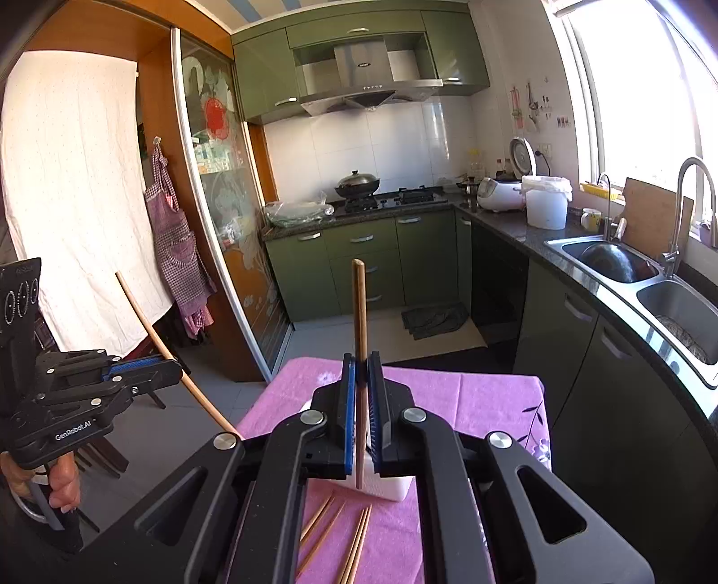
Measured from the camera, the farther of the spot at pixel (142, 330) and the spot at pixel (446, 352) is the spot at pixel (446, 352).
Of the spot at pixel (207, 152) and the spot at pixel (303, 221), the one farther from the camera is the spot at pixel (303, 221).
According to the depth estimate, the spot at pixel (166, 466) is 106.6 cm from the camera.
